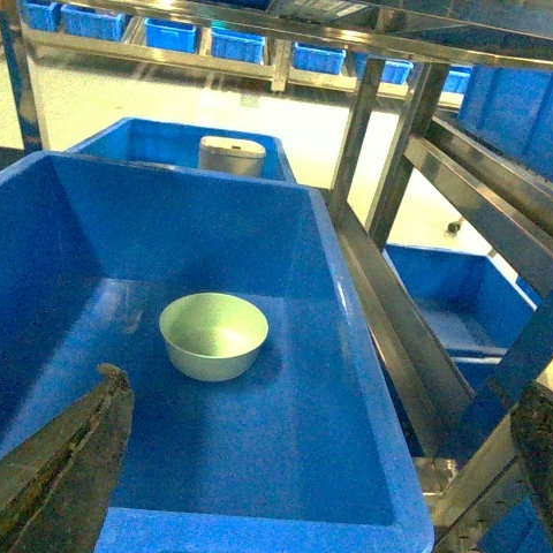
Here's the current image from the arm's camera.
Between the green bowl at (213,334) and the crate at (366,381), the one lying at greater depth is the green bowl.
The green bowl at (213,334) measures 115 mm across.
